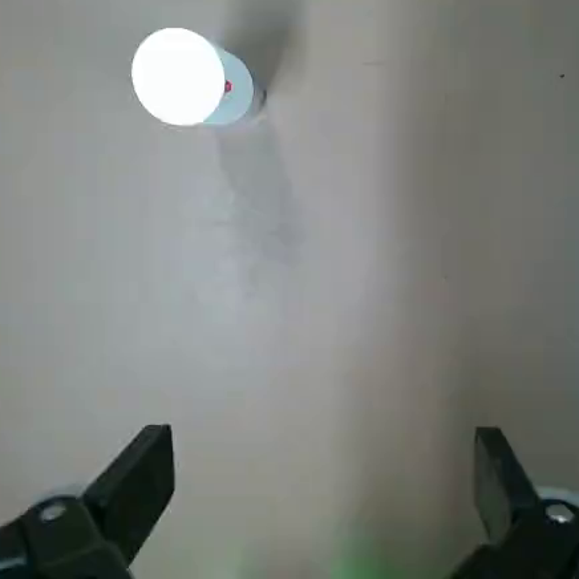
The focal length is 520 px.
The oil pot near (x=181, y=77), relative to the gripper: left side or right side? Left
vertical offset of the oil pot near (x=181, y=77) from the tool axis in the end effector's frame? Up 14.9 cm
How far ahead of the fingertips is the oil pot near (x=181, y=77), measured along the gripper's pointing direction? Around 18.9 cm
